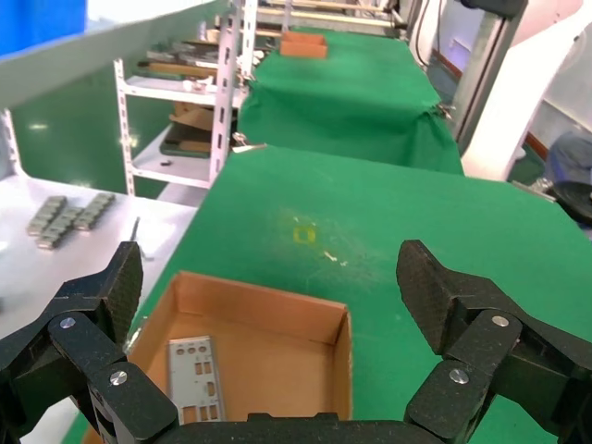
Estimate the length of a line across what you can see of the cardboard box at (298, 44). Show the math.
Actual span: about 17.4 cm
Endpoints: (281, 43), (327, 46)
Span in pixels = sqrt((327 - 281)^2 + (46 - 43)^2) = 46 px
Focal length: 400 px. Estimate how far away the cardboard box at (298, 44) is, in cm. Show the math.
Distance = focal length * actual span / span in pixels = 400 * 17.4 / 46 = 151.3 cm
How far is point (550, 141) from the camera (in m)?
3.015
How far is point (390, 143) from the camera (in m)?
1.268
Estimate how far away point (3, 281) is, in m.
0.612
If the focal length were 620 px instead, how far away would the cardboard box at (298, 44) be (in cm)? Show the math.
Distance = focal length * actual span / span in pixels = 620 * 17.4 / 46 = 234.5 cm
